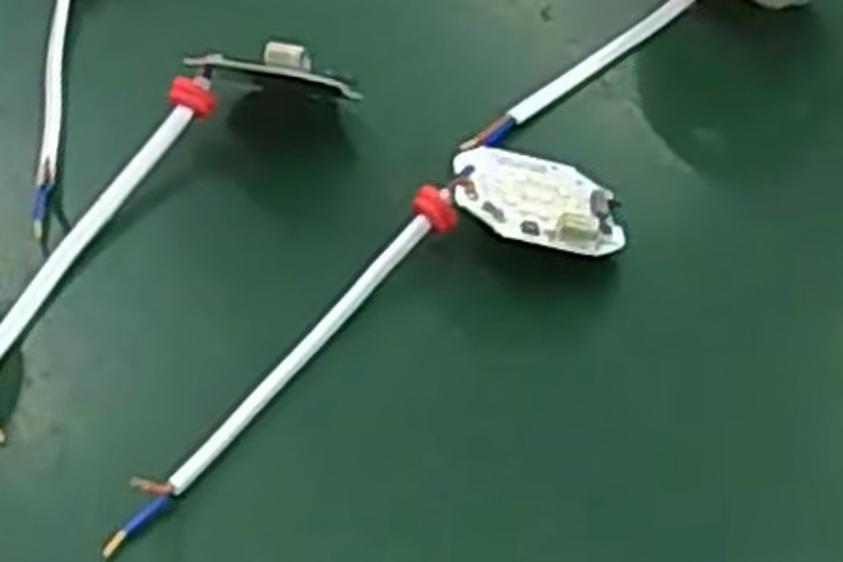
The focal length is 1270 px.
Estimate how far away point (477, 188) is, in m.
0.32
